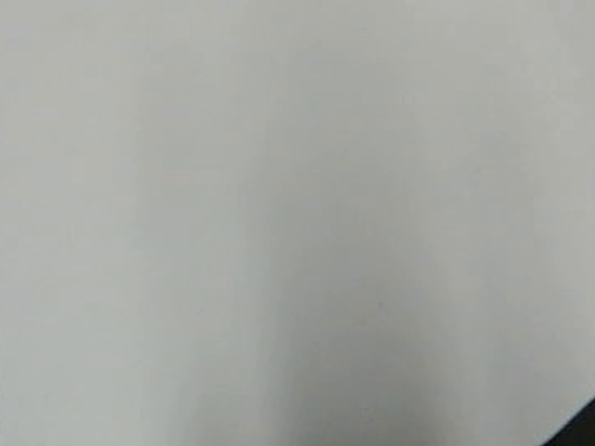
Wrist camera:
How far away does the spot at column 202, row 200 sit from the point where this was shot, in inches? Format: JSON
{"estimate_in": 12.7}
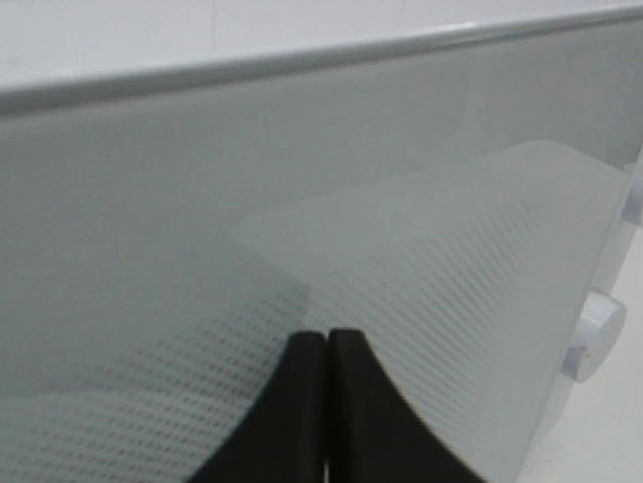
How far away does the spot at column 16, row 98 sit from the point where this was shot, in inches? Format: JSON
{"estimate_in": 2.8}
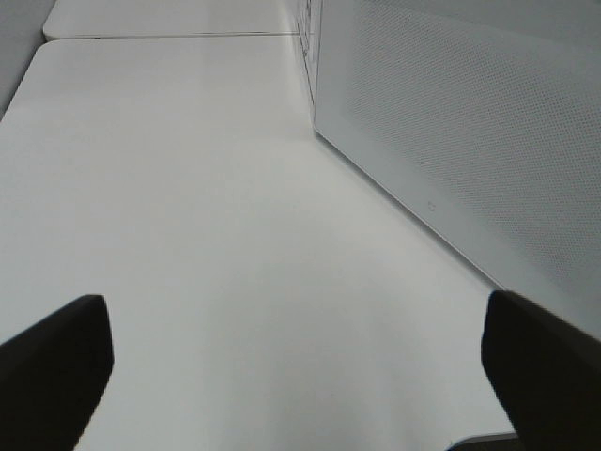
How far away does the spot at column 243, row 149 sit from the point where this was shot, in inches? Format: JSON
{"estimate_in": 20.1}
